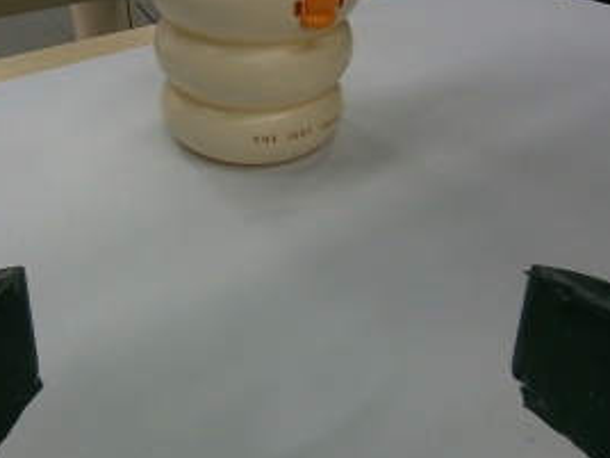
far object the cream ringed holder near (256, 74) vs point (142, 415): The cream ringed holder near (256, 74)
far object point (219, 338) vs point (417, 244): Point (417, 244)
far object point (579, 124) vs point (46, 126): Point (579, 124)
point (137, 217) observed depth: 0.23 m
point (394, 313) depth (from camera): 0.20 m
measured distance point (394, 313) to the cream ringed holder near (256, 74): 0.12 m
